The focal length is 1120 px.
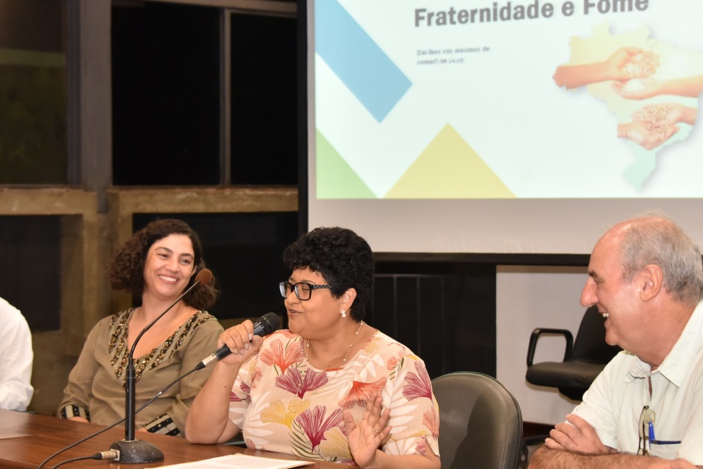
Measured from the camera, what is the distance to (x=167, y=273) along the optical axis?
3598mm

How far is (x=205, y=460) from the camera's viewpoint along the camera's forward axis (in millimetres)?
2540

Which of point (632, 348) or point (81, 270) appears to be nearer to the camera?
point (632, 348)

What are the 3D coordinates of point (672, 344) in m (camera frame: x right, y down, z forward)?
(0.66, 0.23, 2.31)

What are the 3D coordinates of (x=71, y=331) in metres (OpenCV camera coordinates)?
(-1.59, 0.55, 6.34)

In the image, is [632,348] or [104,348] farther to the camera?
[104,348]

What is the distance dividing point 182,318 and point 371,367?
105cm

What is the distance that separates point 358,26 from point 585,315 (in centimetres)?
178

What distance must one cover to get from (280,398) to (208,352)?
2.18 ft

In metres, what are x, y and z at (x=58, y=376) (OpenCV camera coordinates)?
(-1.66, 0.81, 6.33)

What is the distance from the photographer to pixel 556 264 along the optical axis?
4767 millimetres

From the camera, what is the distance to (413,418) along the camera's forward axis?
267 centimetres

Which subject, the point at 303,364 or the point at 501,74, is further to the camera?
the point at 501,74

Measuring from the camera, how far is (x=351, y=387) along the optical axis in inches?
110

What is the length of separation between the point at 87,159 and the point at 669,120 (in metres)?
3.34

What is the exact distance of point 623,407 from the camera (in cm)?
248

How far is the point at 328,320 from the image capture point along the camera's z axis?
286cm

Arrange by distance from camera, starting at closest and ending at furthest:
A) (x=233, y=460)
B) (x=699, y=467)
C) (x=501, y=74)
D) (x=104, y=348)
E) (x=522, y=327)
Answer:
(x=699, y=467)
(x=233, y=460)
(x=104, y=348)
(x=501, y=74)
(x=522, y=327)

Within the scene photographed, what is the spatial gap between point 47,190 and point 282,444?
12.5ft

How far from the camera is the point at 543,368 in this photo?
16.7 feet

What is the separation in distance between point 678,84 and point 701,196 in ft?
1.53

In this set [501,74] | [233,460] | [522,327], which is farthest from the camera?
[522,327]

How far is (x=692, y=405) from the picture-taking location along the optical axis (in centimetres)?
225
